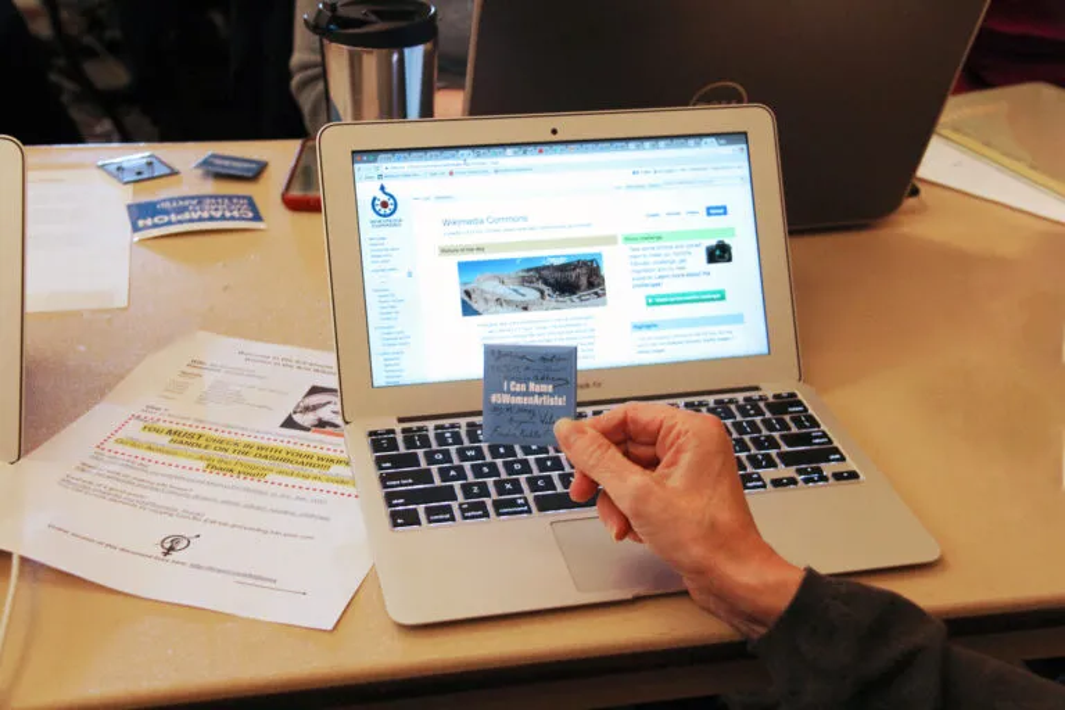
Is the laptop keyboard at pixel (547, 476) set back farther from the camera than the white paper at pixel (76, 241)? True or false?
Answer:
false
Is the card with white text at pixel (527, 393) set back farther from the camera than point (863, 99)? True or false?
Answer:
false
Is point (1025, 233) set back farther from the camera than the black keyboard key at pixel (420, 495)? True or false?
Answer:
true
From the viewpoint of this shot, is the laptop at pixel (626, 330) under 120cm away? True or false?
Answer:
true
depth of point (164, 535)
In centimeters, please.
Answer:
78.0cm
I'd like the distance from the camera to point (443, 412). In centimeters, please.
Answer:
86.4cm
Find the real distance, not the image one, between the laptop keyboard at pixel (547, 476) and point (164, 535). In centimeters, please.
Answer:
21.5cm
